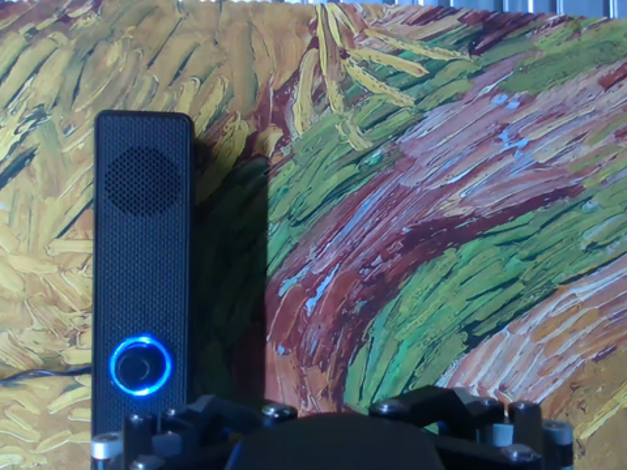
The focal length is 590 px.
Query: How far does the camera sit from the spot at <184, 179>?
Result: 36.8 centimetres
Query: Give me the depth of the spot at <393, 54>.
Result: 42.2 centimetres
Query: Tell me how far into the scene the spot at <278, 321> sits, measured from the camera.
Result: 42.3 centimetres
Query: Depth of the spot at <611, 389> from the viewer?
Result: 42.0 centimetres
